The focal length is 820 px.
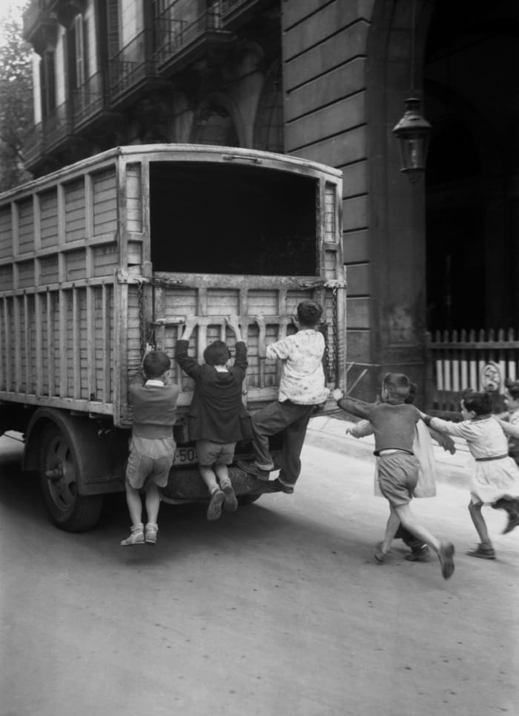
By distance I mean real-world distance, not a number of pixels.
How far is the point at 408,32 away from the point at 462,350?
460 cm

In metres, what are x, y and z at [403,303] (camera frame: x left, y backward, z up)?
(-2.03, -11.57, 0.77)

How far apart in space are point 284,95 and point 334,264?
24.3 ft

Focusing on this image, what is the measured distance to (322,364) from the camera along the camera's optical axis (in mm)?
6672

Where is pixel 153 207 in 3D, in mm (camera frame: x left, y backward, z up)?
(1071, -8328, 1525)

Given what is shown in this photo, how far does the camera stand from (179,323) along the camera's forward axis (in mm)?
5793

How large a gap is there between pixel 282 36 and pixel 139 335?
9.30 m

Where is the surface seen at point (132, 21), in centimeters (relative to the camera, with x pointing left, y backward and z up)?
(335, -2167, 890)

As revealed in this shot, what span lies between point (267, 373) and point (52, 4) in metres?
24.9

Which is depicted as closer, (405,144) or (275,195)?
(275,195)

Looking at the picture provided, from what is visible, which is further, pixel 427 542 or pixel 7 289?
pixel 7 289

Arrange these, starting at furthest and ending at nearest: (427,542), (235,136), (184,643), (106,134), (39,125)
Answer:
(39,125)
(106,134)
(235,136)
(427,542)
(184,643)

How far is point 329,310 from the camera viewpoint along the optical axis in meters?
6.77

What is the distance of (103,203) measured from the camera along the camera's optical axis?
19.2 feet

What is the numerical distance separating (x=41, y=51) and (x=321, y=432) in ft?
81.0

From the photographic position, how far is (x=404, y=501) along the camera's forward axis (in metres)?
5.49

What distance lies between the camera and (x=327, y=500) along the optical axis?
7469 mm

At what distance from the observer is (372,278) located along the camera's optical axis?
11.5 meters

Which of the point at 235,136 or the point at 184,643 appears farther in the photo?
the point at 235,136

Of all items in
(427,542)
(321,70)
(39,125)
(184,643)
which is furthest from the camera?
(39,125)

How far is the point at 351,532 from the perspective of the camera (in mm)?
6465

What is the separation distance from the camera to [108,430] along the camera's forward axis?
6.04 m

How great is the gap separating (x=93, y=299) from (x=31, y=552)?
1859 mm
